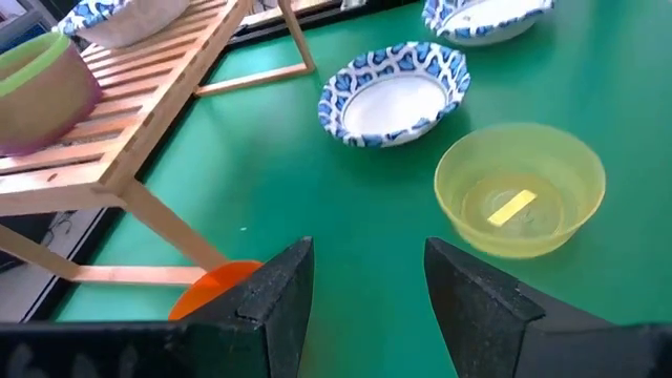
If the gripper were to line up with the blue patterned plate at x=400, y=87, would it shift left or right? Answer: Right.
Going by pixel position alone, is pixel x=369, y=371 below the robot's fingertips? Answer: Yep.
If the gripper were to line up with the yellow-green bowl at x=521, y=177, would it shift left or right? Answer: Right.
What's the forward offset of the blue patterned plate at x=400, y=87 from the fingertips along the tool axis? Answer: 38.9 cm.
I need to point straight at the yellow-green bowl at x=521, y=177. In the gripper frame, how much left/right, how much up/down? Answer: Right by 15.7 cm and down by 3.7 cm.
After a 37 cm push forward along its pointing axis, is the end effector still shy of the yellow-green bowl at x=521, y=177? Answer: Nope.
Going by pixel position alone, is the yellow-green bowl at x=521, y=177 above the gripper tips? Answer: Yep.
